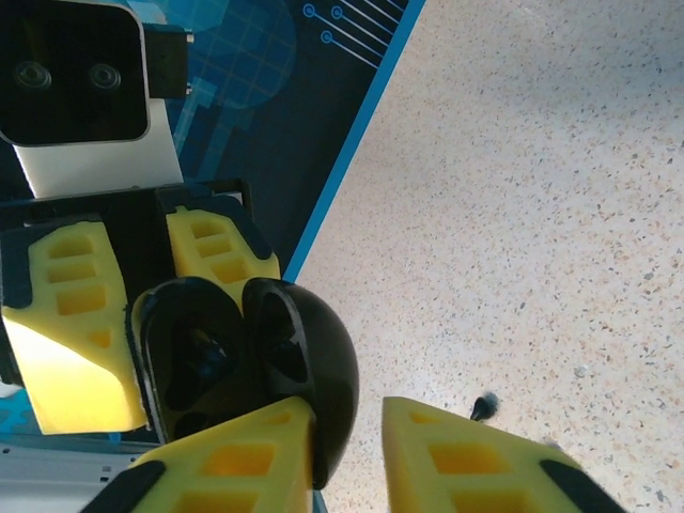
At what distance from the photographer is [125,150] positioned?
0.150 m

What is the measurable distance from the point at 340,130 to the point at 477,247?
0.404 m

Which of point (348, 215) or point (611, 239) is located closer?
point (611, 239)

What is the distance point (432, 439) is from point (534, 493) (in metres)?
0.018

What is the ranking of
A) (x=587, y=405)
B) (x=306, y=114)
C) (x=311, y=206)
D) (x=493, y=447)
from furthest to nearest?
(x=311, y=206) → (x=306, y=114) → (x=587, y=405) → (x=493, y=447)

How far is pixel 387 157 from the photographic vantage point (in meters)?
0.550

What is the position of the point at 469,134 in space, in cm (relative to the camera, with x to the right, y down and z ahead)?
(12.8, -12.8, 42.3)

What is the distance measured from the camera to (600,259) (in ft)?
0.901

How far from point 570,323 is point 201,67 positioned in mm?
567

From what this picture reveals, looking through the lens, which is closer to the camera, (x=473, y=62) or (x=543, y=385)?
(x=543, y=385)

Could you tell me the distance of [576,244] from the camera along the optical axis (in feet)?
0.957

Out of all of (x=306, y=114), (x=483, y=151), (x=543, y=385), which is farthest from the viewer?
(x=306, y=114)

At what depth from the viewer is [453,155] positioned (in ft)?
1.426

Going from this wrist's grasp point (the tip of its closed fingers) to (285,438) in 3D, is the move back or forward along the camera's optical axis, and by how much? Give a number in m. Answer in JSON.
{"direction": "back", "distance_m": 0.023}

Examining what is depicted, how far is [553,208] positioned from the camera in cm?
31.6

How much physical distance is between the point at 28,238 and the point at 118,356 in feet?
0.179

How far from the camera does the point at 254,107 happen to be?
2.084 ft

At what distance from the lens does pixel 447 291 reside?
1.268 feet

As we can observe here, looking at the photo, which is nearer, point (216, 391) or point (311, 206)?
point (216, 391)

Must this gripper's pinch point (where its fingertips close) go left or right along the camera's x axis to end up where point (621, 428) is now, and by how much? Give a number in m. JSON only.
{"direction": "right", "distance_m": 0.157}

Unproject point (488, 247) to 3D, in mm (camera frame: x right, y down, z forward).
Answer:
(125, -12, 359)

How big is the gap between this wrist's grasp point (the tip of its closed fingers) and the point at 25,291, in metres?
0.082

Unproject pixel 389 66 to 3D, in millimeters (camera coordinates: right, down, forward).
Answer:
(70, -297, 638)

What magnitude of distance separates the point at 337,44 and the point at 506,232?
0.450 m

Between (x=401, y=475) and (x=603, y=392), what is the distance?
23.9cm

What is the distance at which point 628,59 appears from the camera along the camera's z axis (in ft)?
0.979

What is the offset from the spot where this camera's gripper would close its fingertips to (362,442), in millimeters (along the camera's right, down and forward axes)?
(18, 151, 331)
